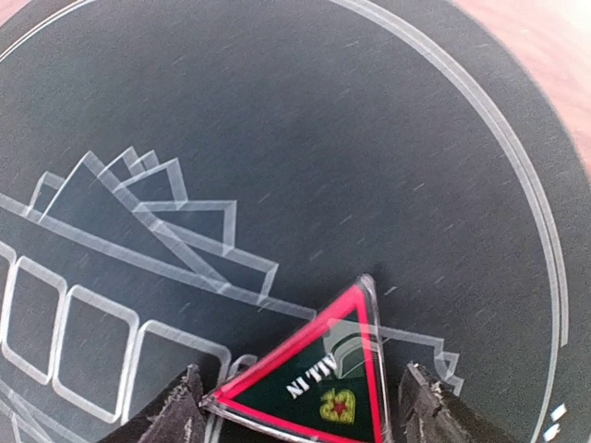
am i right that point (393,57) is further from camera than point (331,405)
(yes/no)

Yes

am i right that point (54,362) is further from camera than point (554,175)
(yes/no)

No

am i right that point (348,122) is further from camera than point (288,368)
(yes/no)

Yes

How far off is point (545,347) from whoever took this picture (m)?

0.100

